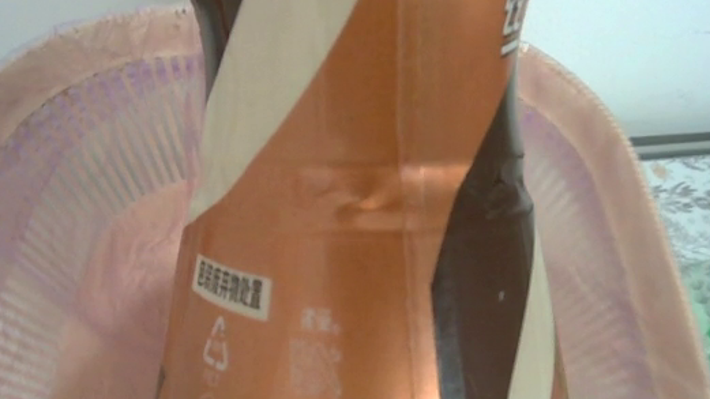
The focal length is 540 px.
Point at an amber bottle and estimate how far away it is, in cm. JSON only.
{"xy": [368, 256], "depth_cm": 5.5}
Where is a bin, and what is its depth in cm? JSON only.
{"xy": [41, 215], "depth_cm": 22.3}
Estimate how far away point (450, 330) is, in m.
0.056
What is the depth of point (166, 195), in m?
0.284
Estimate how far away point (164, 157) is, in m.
0.262
